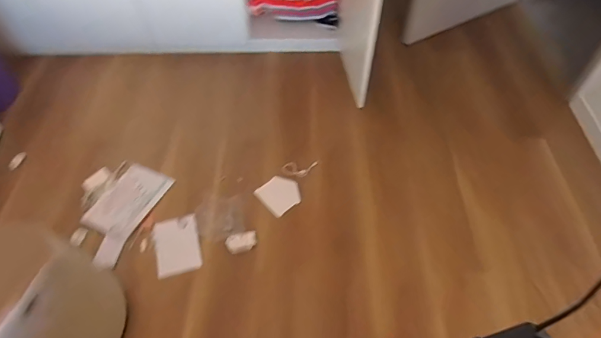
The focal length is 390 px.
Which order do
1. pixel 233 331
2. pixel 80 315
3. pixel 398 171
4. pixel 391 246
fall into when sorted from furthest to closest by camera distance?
pixel 398 171 > pixel 391 246 > pixel 233 331 > pixel 80 315

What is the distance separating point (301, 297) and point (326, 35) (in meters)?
1.49

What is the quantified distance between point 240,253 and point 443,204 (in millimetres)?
791

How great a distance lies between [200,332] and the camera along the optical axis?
4.275 feet

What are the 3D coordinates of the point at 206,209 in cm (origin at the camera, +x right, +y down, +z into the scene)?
(-36.4, 15.5, 151.6)

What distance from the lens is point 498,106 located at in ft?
7.06

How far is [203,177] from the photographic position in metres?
1.59

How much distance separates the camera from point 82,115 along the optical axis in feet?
6.31

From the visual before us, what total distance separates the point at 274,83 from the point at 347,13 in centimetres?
54.4

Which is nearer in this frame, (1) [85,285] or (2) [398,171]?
(1) [85,285]

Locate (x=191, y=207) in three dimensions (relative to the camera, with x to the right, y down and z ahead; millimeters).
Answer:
(-424, 149, 1527)

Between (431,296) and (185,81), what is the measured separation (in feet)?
5.07

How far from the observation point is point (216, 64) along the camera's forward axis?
2.09m

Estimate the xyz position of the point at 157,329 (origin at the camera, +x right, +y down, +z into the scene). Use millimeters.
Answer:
(-468, 526, 1280)

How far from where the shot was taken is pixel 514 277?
137.1 centimetres

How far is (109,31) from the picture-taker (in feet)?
6.55

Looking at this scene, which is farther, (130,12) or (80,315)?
(130,12)

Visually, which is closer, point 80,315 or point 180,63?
point 80,315

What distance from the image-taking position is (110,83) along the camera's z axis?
202.0 centimetres

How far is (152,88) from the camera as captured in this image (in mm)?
2027

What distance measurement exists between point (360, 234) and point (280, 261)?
322 millimetres

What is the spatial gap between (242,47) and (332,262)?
53.67 inches

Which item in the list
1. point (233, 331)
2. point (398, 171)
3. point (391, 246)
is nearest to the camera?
point (233, 331)
